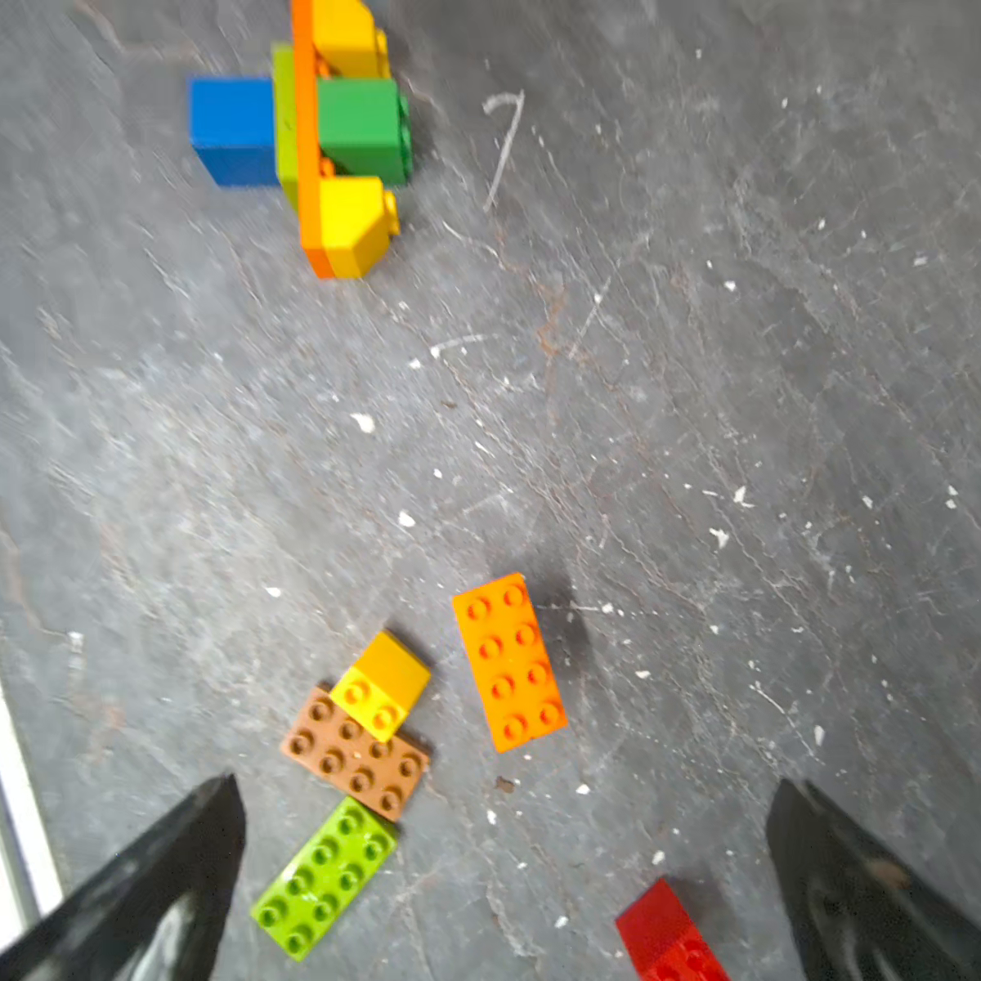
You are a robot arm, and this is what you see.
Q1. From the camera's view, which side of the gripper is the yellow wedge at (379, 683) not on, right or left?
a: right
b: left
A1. a

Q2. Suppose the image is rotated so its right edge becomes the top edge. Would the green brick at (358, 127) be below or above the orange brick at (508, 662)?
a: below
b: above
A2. a

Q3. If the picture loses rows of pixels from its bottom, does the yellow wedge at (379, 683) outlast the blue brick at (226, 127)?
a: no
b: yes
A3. a

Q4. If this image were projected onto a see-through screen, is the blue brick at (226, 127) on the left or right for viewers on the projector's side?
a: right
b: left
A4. b

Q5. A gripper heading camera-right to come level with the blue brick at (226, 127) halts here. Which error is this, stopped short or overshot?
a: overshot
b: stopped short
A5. a

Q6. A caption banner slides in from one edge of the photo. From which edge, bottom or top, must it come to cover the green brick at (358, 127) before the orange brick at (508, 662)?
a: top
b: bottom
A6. a

